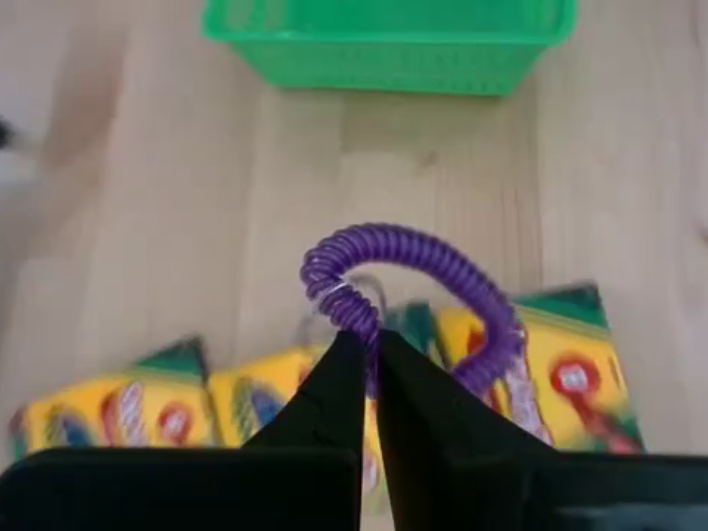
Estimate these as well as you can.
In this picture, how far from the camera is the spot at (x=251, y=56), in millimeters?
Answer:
about 224 millimetres
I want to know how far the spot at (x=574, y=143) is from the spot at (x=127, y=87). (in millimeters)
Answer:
about 254 millimetres
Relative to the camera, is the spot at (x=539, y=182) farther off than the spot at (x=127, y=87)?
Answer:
nope
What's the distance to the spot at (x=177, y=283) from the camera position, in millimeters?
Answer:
about 248 millimetres
